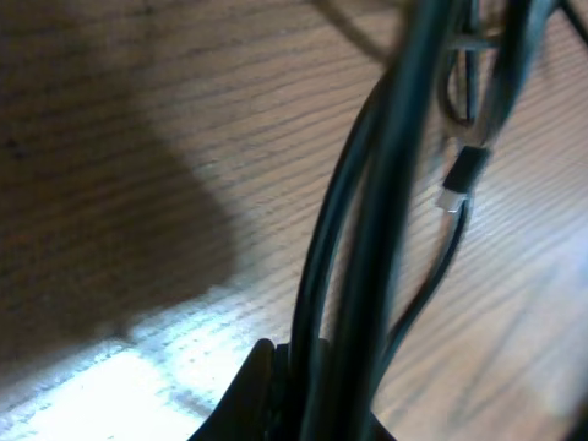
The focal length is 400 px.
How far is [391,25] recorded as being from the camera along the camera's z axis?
0.397 feet

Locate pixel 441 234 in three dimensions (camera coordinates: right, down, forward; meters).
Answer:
(0.060, 0.006, 0.163)

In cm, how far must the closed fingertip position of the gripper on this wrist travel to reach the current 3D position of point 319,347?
1.2

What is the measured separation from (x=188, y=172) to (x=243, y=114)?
0.020 meters

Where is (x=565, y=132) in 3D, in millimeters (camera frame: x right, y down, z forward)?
(140, -45, 203)

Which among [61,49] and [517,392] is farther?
[517,392]

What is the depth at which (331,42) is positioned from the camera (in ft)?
0.361

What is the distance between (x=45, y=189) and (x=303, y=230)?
0.068 metres

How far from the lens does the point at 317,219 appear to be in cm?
11.4

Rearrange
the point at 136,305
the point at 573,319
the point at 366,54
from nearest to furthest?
the point at 136,305 → the point at 366,54 → the point at 573,319

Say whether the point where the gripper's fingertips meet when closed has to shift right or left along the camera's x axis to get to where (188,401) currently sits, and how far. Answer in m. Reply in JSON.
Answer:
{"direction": "left", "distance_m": 0.029}

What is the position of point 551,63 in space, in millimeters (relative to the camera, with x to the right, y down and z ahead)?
(117, -71, 179)

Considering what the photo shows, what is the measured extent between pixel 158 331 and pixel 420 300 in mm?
108

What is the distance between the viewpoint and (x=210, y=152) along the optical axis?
0.098 m

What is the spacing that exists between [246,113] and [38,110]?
45 mm

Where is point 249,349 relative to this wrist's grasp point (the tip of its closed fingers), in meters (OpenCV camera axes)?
(-0.012, 0.005, 0.025)

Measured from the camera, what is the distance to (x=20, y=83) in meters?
0.074

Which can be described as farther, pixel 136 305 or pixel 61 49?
pixel 136 305

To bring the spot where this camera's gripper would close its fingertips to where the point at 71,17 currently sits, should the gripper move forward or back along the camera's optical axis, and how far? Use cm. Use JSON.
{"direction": "back", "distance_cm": 1.9}

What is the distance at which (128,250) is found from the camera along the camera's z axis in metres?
0.093

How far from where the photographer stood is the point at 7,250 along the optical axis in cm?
7.9

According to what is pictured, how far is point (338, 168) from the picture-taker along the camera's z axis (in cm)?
11.9

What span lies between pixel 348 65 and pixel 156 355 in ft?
0.316

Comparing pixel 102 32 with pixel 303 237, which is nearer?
pixel 102 32

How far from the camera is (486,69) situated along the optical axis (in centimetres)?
15.3

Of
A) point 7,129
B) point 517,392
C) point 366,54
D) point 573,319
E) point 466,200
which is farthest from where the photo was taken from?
point 573,319
